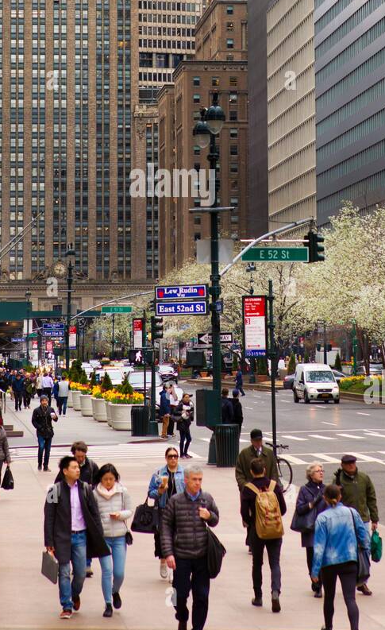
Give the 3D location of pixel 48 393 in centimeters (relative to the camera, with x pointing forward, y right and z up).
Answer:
(5010, -544, -295)

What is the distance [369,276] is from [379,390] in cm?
923

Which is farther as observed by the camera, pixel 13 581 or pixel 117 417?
pixel 117 417

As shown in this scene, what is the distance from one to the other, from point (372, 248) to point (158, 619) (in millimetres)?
63598

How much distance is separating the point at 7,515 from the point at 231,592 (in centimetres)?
757

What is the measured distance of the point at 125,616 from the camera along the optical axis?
14759 mm

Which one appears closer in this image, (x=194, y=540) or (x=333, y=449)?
(x=194, y=540)

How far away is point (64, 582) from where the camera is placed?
47.7ft

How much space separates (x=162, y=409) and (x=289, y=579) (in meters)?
26.9

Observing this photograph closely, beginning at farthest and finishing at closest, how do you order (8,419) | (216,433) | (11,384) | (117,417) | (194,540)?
(11,384) → (8,419) → (117,417) → (216,433) → (194,540)

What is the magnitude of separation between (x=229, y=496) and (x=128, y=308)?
36547 millimetres

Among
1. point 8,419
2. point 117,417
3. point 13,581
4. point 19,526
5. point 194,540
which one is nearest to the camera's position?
point 194,540

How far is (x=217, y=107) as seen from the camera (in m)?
27.2

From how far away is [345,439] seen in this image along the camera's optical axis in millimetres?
39048

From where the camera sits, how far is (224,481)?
28124 millimetres

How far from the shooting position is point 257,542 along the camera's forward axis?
15.3 m

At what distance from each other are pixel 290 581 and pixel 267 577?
1.55ft

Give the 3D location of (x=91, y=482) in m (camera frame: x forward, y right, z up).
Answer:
(16.18, -1.22, -2.02)

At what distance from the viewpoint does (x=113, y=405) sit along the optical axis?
47211 millimetres

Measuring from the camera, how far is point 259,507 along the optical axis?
14.9 meters

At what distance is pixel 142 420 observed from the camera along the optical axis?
42730 mm

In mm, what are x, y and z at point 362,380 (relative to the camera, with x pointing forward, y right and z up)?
(73645, 9371, -3575)
